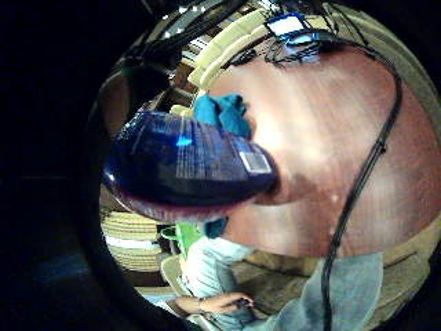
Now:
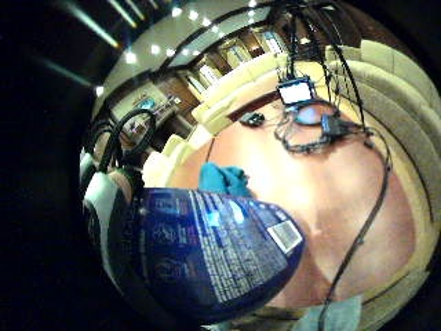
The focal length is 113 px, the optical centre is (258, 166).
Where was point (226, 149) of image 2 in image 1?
[220, 92]
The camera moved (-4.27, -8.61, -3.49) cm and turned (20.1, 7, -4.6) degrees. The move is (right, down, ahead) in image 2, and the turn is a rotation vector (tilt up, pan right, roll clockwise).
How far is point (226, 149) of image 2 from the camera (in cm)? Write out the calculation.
In image 1: (220, 92)
Lens distortion: too large to triangulate
Depth by eye ≈ 42.8 cm
